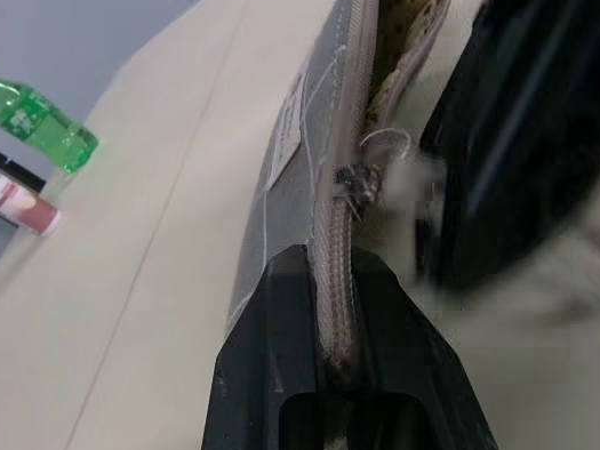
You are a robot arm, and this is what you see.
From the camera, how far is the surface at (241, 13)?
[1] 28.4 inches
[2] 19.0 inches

2

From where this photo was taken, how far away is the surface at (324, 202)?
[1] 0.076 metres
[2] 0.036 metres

1

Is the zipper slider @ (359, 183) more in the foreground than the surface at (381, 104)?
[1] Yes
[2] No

1

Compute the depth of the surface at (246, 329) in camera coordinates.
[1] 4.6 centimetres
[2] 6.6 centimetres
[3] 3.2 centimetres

2

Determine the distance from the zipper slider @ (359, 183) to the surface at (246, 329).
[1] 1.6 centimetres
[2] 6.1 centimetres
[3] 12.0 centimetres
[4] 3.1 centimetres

4

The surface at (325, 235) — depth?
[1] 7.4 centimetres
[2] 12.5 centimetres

1

